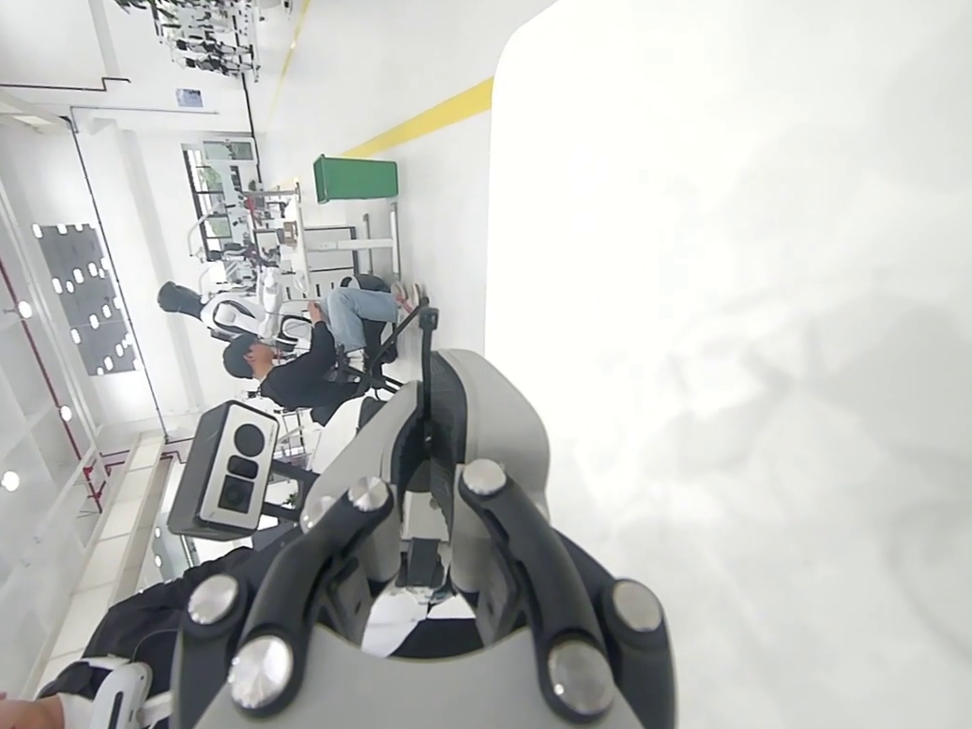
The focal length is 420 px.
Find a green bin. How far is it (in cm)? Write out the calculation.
Location: (336, 176)
Edges: (315, 179), (396, 174)
Size in the image = √((396 - 315)² + (179 - 174)²) = 81 px
Physical size ≈ 49.4 cm
Distance from the camera = focal length × physical size / size in the image = 420 × 49.4 / 81 = 256.1 cm
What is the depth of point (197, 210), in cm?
578.9
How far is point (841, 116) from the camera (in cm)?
20.2
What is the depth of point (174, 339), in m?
6.16
